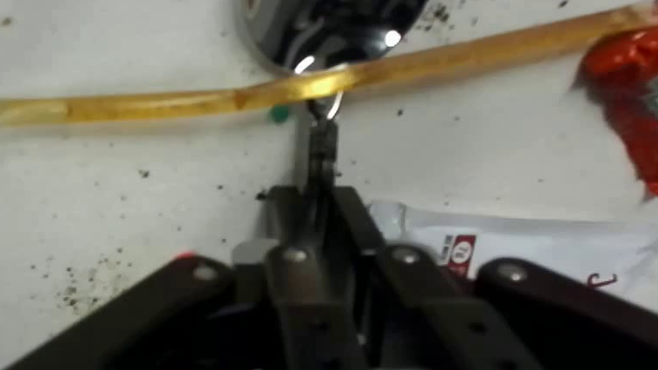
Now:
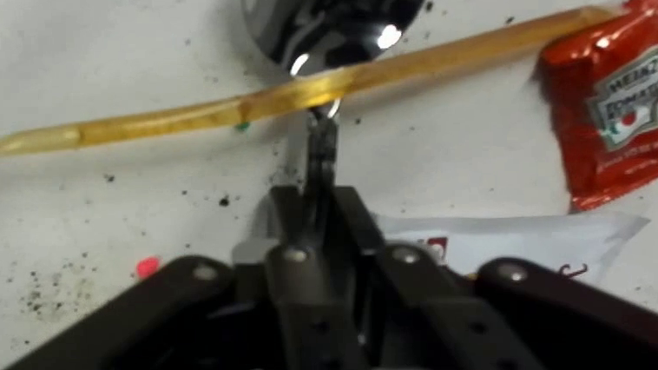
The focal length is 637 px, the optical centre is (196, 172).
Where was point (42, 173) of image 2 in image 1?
[77, 169]
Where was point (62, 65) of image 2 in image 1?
[95, 61]
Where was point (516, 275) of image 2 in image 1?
on the gripper
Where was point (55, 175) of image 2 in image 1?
[90, 172]
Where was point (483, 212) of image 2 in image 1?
[532, 204]
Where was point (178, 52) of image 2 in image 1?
[213, 45]
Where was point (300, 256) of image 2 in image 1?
on the gripper
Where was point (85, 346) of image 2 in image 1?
on the gripper
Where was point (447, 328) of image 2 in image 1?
on the gripper
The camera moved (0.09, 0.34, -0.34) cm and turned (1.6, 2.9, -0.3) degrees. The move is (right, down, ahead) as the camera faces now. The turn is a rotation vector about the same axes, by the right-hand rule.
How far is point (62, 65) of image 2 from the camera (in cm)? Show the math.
In image 1: (95, 61)
Lens distortion: small
Without the rotation = (95, 61) rotated by (-1.6, -2.9, 0.3) degrees = (63, 78)
Disparity in y = 78 - 65 = 13 px
Pixels from centre = 78 - 172 = -94 px
Depth = (focal length × move down - pixels from centre × move ahead) / disparity = (637 × 0.34 - (-94) × (-0.34)) / 13 = (216.58 - 31.96) / 13 = 184.62 / 13 = 14.2 cm
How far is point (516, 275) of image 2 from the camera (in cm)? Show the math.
In image 1: it moves with the camera, so can't triangulate
Depth ≈ 11.8 cm
